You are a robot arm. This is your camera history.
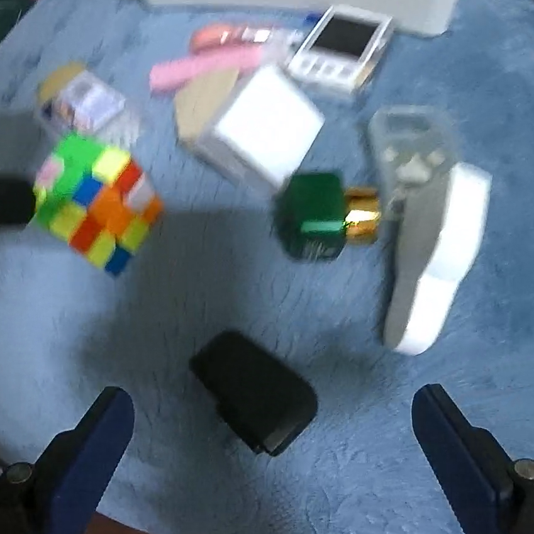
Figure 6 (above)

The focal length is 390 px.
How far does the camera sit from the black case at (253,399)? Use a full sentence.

From where the picture was taken, the black case at (253,399) is about 15.4 cm away.

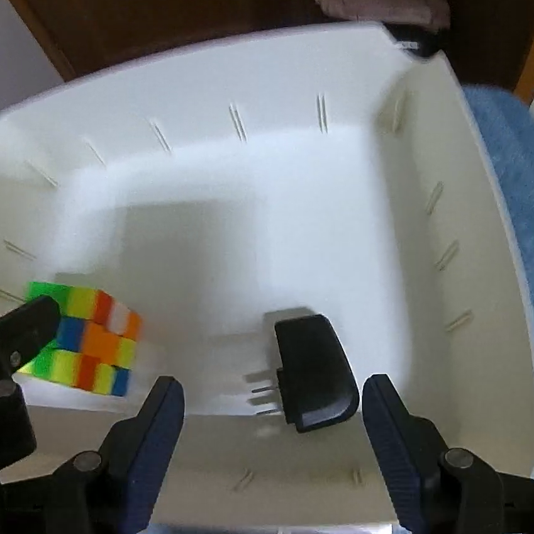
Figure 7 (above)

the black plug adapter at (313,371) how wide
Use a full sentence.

For the black plug adapter at (313,371), the width is 3.5 cm.

